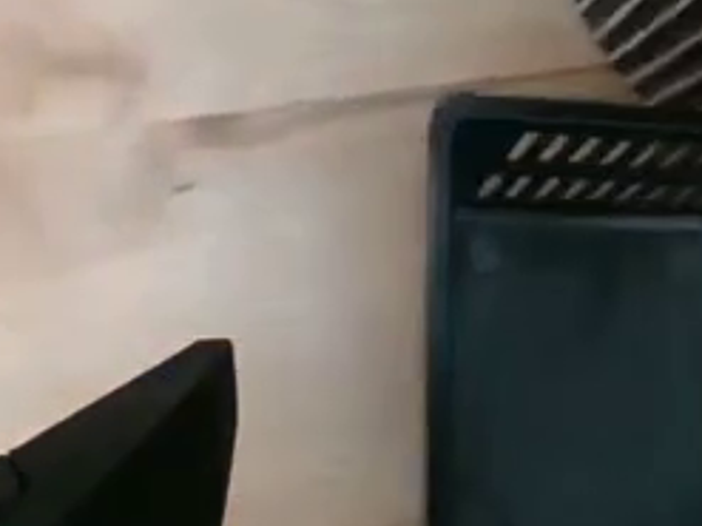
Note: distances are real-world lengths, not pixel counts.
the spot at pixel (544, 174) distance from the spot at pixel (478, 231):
0.03 m.
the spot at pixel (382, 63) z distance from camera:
0.23 m.
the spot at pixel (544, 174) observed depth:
0.21 m.
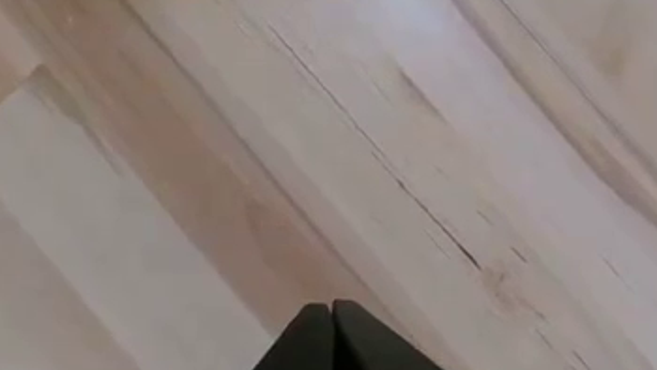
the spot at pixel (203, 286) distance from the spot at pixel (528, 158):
0.11 m.
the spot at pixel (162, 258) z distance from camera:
0.20 m.
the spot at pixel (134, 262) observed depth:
0.20 m.
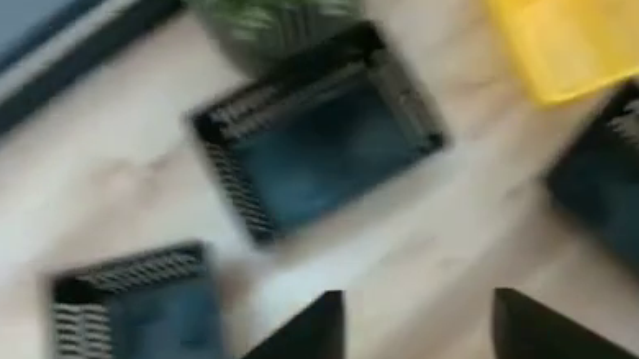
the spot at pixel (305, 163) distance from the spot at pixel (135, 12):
0.20 m.
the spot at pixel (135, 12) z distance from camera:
0.48 m.
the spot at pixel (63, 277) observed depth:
0.38 m.
